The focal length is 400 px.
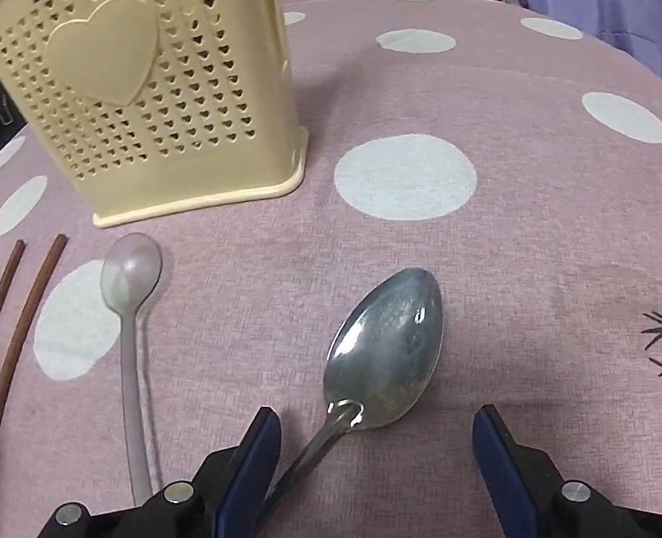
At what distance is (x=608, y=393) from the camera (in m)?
0.112

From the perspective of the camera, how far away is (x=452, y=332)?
139 millimetres

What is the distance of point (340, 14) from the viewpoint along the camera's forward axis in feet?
1.296

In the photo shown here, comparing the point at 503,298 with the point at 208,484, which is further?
the point at 503,298

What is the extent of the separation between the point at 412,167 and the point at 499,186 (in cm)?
4.5

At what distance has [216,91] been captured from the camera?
0.508ft

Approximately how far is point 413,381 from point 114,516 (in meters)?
0.091

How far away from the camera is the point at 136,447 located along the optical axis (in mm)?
129

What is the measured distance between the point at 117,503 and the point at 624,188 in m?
0.280

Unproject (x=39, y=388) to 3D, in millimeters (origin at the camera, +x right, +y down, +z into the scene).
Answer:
(-146, 53, 152)

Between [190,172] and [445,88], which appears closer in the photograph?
[190,172]

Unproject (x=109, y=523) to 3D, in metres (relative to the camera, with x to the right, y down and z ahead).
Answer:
(-0.052, 0.054, 0.067)

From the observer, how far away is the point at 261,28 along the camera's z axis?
0.459 ft

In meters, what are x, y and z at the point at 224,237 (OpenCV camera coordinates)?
(-0.051, -0.016, 0.188)

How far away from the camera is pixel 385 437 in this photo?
0.120 meters

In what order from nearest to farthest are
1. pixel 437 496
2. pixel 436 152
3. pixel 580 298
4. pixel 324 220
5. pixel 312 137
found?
pixel 437 496 → pixel 580 298 → pixel 324 220 → pixel 436 152 → pixel 312 137

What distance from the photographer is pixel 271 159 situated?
0.616 feet

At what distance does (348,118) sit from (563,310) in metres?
0.169

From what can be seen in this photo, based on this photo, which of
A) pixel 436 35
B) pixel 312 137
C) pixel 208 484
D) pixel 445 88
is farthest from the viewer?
pixel 436 35

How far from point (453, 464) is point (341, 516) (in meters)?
0.039

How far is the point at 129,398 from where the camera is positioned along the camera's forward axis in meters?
0.142

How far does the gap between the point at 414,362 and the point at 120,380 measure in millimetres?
121

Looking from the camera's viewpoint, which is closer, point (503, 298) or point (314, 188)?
point (503, 298)
